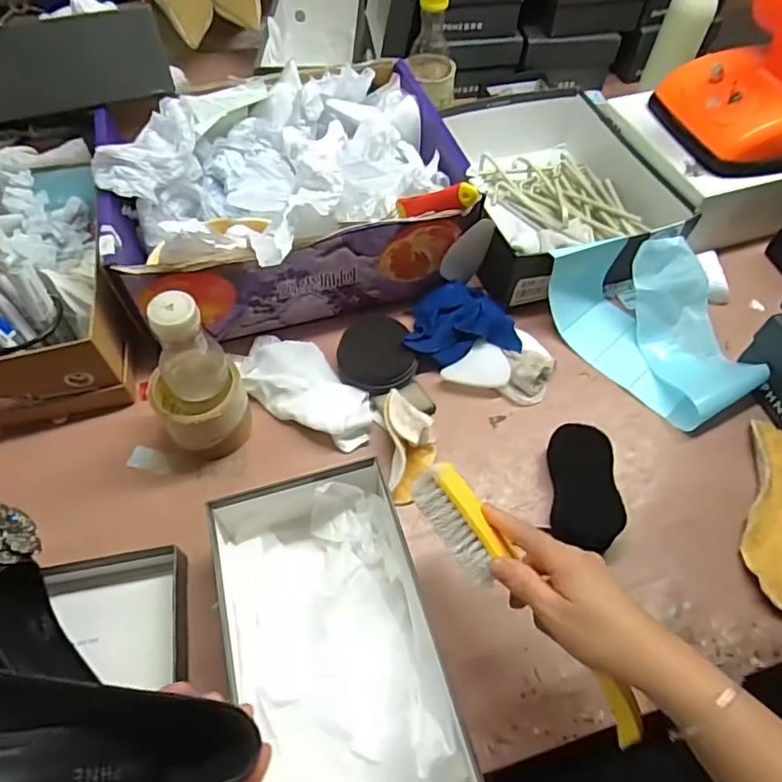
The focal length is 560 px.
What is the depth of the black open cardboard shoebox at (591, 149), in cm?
77.4
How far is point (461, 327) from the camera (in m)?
0.646
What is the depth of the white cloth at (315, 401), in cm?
62.8
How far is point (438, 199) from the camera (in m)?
0.595
